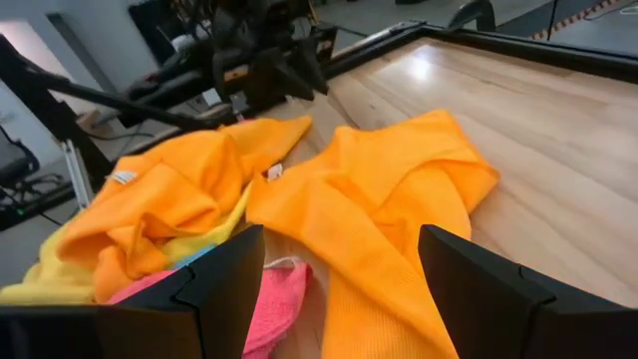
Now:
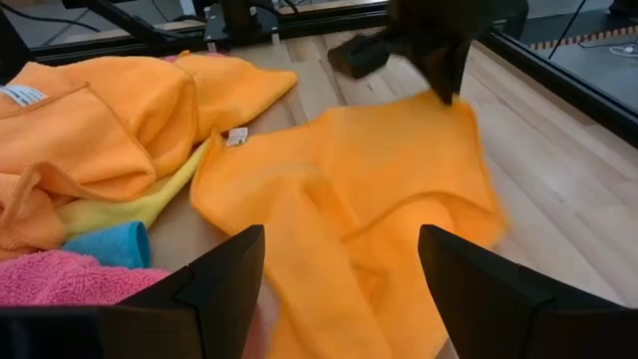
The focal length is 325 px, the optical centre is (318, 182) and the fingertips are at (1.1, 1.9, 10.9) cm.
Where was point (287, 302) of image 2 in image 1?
[332, 260]
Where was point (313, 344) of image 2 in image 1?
[356, 281]
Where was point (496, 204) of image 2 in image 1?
[480, 156]
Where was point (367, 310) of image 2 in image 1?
[394, 250]
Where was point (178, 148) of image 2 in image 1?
[232, 188]
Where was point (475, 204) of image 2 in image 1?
[463, 162]
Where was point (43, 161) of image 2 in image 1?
[145, 211]
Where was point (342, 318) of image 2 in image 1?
[373, 256]
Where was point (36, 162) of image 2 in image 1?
[141, 213]
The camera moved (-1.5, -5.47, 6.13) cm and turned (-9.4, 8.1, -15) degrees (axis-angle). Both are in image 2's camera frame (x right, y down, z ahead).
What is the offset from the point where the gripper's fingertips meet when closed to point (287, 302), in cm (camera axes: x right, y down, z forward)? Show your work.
Match in image 1: (332, 260)
Lens distortion: small
Corrected for the turn = (332, 260) rotated by (9.4, -8.1, 15) degrees = (273, 201)
Shift in y = 201 - 302 = -101 px
Pixels from centre = 201 - 182 = 19 px
Depth = (focal length · move down - pixels from centre · move ahead) / shift = (325 · (-5.47) - 19 · 6.13) / (-101) = (-1777.75 - 116.47) / (-101) = -1894.22 / (-101) = 18.8 cm
Right of the camera = (x - centre x) · depth / focal length = (287 - 318) · 18.8 / 325 = -1.8 cm
Down from the camera = (y - centre y) · depth / focal length = (302 - 182) · 18.8 / 325 = 6.9 cm
From the fingertips = (right, down, depth) - fingertips = (-1.8, 6.9, 18.8) - (1.1, 1.9, 10.9) = (-2.9, 5.0, 7.9) cm
Between the fingers? no
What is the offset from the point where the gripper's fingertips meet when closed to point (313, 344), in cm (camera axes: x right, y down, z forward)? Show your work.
Match in image 1: (356, 281)
Lens distortion: small
Corrected for the turn = (356, 281) rotated by (9.4, -8.1, 15) degrees = (291, 226)
Shift in y = 226 - 344 = -118 px
Pixels from centre = 226 - 182 = 44 px
Depth = (focal length · move down - pixels from centre · move ahead) / shift = (325 · (-5.47) - 44 · 6.13) / (-118) = (-1777.75 - 269.72) / (-118) = -2047.47 / (-118) = 17.4 cm
Right of the camera = (x - centre x) · depth / focal length = (313 - 318) · 17.4 / 325 = -0.3 cm
Down from the camera = (y - centre y) · depth / focal length = (344 - 182) · 17.4 / 325 = 8.7 cm
From the fingertips = (right, down, depth) - fingertips = (-0.3, 8.7, 17.4) - (1.1, 1.9, 10.9) = (-1.4, 6.8, 6.5) cm
Between the fingers? no
